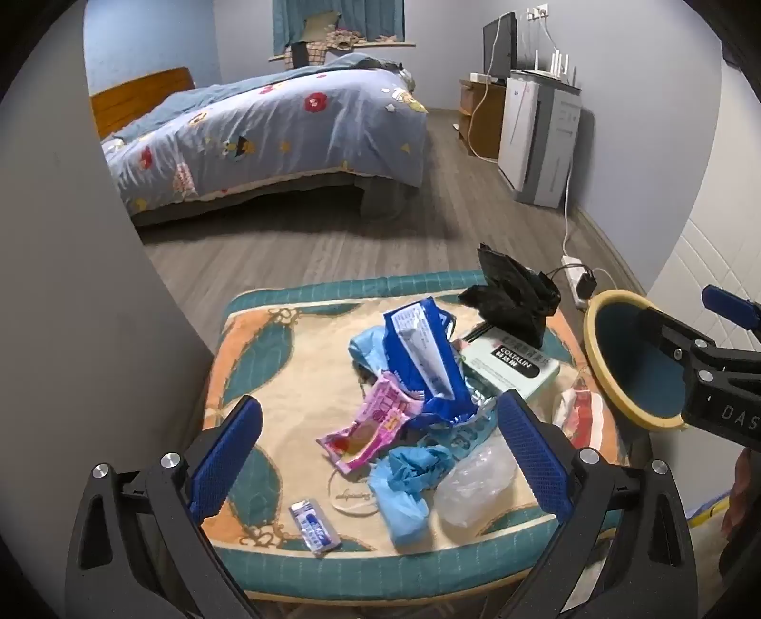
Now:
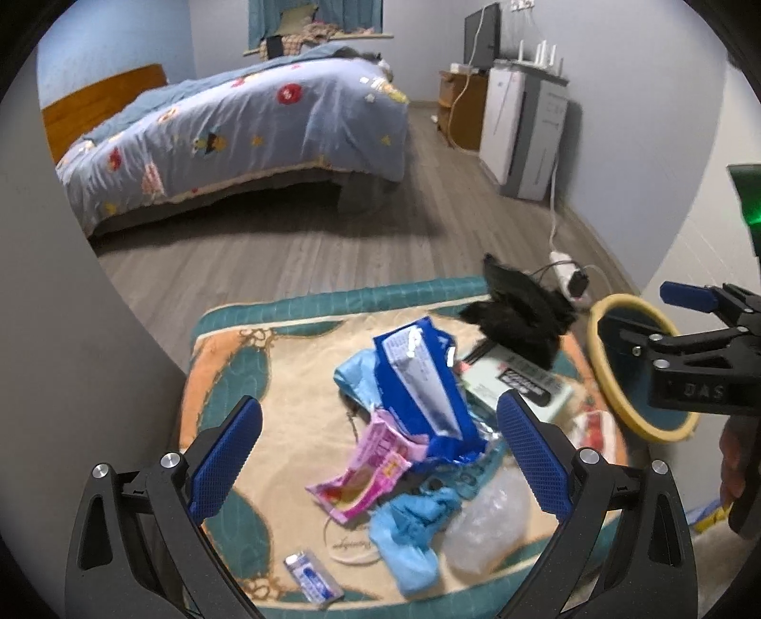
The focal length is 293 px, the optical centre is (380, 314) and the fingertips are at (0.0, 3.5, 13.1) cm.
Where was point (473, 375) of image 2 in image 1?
[470, 351]
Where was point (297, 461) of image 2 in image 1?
[311, 420]
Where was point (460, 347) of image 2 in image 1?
[461, 328]
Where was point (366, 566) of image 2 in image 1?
[364, 517]
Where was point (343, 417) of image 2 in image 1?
[355, 384]
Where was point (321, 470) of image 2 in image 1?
[331, 428]
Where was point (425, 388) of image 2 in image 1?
[424, 355]
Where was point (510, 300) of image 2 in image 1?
[503, 285]
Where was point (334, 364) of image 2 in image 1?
[349, 337]
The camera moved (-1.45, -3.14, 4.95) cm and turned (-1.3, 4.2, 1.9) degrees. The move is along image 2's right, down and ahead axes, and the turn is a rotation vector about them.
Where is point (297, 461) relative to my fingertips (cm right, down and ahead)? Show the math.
Same point in image 1: (311, 420)
Lens distortion: too large to triangulate
Estimated depth ≈ 25.9 cm
Right of the camera ≈ -8.3 cm
Down from the camera ≈ 14.7 cm
Offset = (right, down, depth) - fingertips = (-8.3, 14.7, 25.9) - (0.0, 3.5, 13.1) = (-8.3, 11.2, 12.8) cm
Would closing now pinch that exact spot? no
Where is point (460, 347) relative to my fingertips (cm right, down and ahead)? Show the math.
Same point in image 1: (461, 328)
Lens distortion: small
With the camera's turn undone = (461, 328) rotated by (1.3, -4.2, -1.9) degrees = (439, 319)
Shift in y = 319 - 347 = -28 px
Pixels from centre = 319 - 314 = 5 px
Depth = (focal length * move down - pixels from centre * move ahead) / shift = (293 * (-3.14) - 5 * 4.95) / (-28) = (-920.02 - 24.75) / (-28) = -944.77 / (-28) = 33.7 cm
Right of the camera ≈ 9.5 cm
Down from the camera ≈ 4.0 cm
Offset = (right, down, depth) - fingertips = (9.5, 4.0, 33.7) - (0.0, 3.5, 13.1) = (9.5, 0.5, 20.6) cm
Would closing now pinch that exact spot? no
